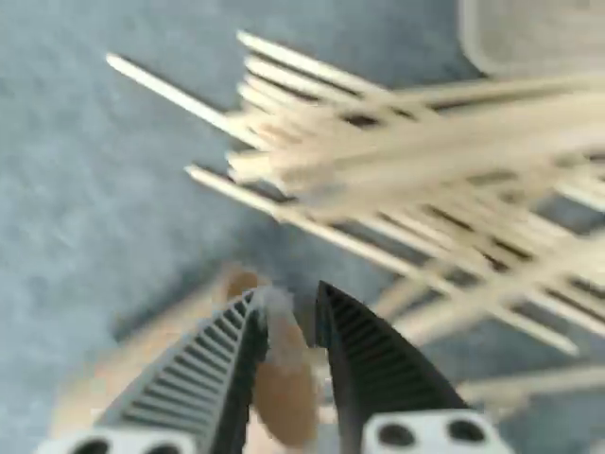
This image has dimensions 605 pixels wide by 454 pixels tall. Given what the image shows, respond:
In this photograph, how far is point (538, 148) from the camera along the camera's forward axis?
0.599 feet

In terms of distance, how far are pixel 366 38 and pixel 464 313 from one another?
0.13 metres

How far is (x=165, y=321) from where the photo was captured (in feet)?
0.54

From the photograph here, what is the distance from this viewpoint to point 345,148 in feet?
0.60

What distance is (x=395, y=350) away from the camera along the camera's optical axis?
100 mm

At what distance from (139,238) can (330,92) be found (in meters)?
0.11

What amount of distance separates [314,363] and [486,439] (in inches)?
5.32

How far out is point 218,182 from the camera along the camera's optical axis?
0.19 metres

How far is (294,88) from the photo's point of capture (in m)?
0.19

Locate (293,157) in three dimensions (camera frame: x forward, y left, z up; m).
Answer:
(0.185, 0.003, 0.031)

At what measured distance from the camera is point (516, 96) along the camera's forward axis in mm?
183

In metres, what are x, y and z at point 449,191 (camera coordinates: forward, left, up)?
(0.186, -0.065, 0.016)

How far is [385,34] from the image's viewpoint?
18.7 centimetres

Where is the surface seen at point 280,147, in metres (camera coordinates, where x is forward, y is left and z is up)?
(0.186, 0.009, 0.035)

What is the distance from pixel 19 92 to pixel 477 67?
8.14 inches

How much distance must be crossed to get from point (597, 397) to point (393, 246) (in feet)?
0.40

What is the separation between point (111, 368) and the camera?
16.3 cm

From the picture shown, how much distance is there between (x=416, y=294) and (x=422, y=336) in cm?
1.9
